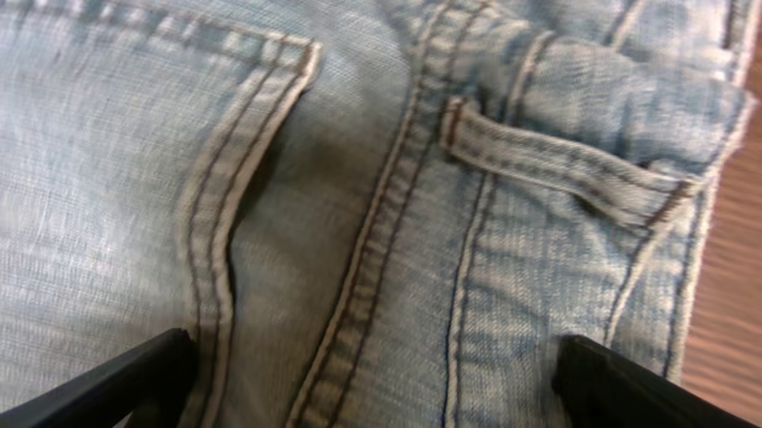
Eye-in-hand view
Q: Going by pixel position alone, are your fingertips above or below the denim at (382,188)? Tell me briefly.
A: The fingertips appear below the denim at (382,188) in the photo.
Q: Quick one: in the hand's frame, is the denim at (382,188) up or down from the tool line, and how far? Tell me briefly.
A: Go 3.1 centimetres up.
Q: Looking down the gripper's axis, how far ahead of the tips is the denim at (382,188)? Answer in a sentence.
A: Along the tool axis, the denim at (382,188) sits beyond the tool tip by 3.1 centimetres.
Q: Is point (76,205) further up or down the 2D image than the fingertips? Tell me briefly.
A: Point (76,205) is further up in the 2D image.
